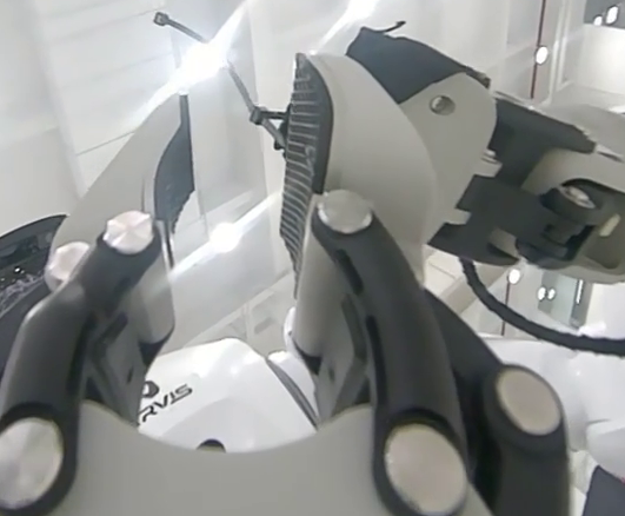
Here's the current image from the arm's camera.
What is the direct line distance between the surface at (75, 30) and the surface at (87, 303)? -> about 2.58 m
does the camera sit more than 0.2 m from the surface at (153, 178) -> no
How far apart, point to point, are the surface at (594, 54) and the surface at (367, 455)? -> about 7.37 m
From the camera's point of view, is the surface at (367, 455) or the surface at (221, 131) farther away? -> the surface at (221, 131)
Can you see whether the surface at (87, 303) or the surface at (594, 54) is farther from the camera? -> the surface at (594, 54)
From the camera's point of view, is the surface at (75, 30) or the surface at (165, 71) farther away? -> the surface at (165, 71)
I want to know how far the surface at (165, 71) is from the surface at (153, 178). -> about 2.90 m
